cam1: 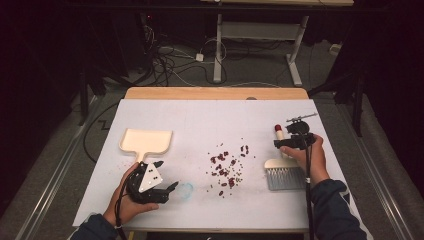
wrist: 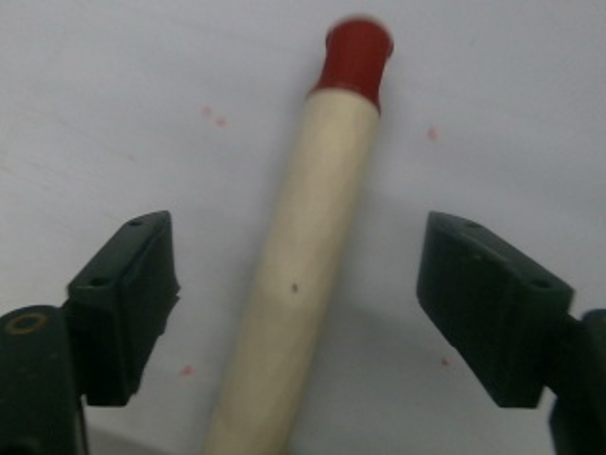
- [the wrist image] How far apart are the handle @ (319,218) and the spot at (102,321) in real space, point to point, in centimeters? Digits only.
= 6.7
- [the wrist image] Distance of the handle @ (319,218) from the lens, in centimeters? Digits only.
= 11.7
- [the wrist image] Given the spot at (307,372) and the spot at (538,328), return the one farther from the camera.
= spot at (307,372)
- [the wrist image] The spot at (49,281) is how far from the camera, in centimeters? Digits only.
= 12.3
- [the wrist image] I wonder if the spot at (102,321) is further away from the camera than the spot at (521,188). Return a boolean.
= False
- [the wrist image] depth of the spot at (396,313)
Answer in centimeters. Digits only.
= 13.1
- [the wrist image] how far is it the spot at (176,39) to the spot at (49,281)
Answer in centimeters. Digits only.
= 9.8
